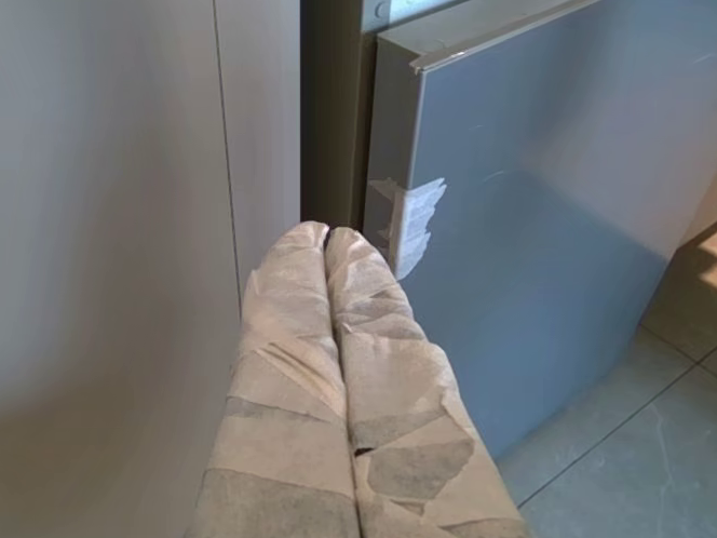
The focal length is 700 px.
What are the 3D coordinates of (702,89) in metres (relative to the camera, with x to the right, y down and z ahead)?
(0.347, -0.184, 0.780)

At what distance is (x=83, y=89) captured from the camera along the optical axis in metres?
0.374

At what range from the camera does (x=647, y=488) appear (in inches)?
43.75

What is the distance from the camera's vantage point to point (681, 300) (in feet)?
4.606

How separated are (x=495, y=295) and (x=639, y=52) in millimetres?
248

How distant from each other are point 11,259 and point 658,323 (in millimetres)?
1216

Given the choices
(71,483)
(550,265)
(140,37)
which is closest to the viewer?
(140,37)

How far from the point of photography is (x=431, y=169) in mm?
520

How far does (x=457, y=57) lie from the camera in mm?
469

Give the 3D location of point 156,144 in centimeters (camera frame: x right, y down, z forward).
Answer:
(-12.8, -7.8, 43.1)

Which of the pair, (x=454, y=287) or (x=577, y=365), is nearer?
(x=454, y=287)

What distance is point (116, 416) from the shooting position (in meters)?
0.548

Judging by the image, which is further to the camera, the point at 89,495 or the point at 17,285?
the point at 89,495

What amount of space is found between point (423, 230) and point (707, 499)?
0.804 meters

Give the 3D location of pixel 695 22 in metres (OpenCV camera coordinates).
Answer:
(0.296, -0.219, 0.679)

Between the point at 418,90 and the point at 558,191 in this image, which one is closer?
the point at 418,90

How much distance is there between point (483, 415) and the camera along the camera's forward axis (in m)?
0.923

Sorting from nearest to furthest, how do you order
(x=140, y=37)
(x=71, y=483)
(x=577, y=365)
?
(x=140, y=37) → (x=71, y=483) → (x=577, y=365)

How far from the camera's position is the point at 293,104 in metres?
0.498

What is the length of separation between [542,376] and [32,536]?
684 mm

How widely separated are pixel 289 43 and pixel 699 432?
3.324 ft

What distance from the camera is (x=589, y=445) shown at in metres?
1.157

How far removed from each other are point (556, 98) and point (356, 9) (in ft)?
0.637
